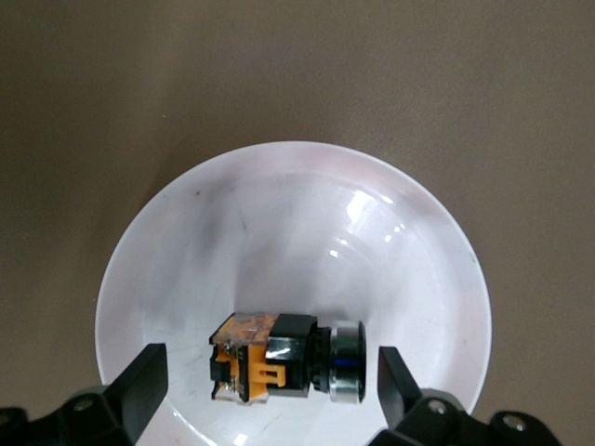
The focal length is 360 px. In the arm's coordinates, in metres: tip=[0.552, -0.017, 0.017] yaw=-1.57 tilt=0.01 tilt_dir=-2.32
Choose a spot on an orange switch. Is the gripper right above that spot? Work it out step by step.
Orange switch: pixel (280, 363)
Going straight down, the gripper lands at: (276, 355)
Offset right in the picture: about 0.002 m
Offset up in the picture: about 0.004 m
Picture right, in the arm's axes = (cos(yaw), sin(yaw)) = (cos(-1.57), sin(-1.57)) = (0.001, -1.000)
Picture up, in the arm's axes = (-sin(yaw), cos(yaw)) = (1.000, 0.001)
Move = offset right * picture right + offset up * picture up = 0.002 * (0.001, -1.000) + 0.004 * (1.000, 0.001) = (0.004, -0.002) m
Goal = tip + move = (0.552, -0.017) + (0.004, -0.002) = (0.556, -0.019) m
Distance to move = sqrt(0.004^2 + (-0.002)^2) = 0.004 m
Lined up (within 0.02 m)? 0.004 < 0.02, so yes
